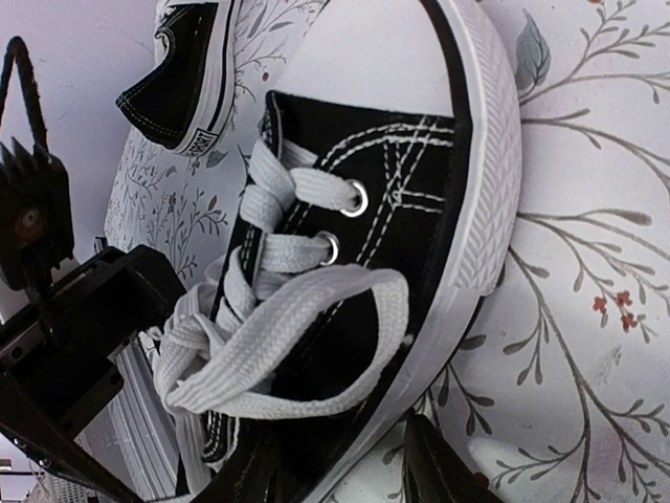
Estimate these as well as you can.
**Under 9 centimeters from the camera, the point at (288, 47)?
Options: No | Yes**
No

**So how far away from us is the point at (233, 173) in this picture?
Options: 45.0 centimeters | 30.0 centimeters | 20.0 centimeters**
20.0 centimeters

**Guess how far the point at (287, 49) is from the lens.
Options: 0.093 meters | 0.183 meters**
0.183 meters

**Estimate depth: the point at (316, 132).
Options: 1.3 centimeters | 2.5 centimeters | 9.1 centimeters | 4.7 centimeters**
9.1 centimeters

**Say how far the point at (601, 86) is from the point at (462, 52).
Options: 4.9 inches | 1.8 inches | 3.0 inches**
1.8 inches

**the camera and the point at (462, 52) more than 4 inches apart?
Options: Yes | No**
No

